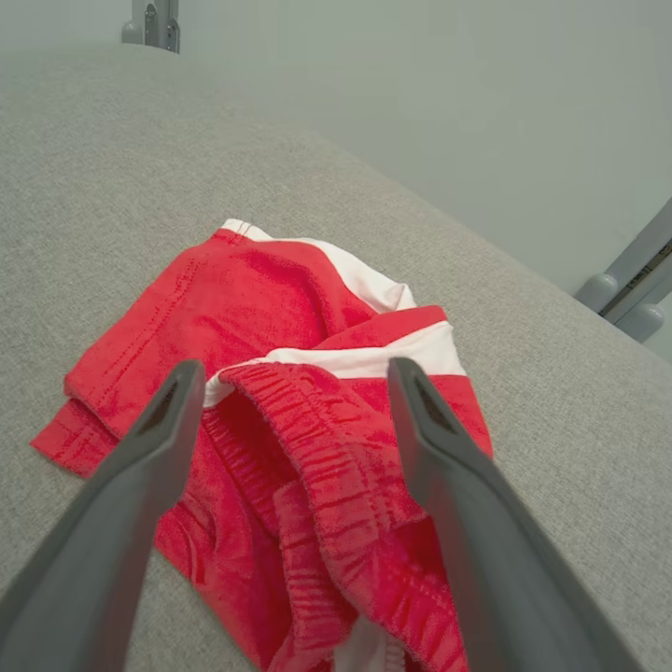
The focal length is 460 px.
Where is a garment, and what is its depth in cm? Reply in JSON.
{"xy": [297, 533], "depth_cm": 13.1}
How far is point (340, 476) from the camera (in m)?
0.12
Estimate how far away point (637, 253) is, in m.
0.61
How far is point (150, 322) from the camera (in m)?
0.23
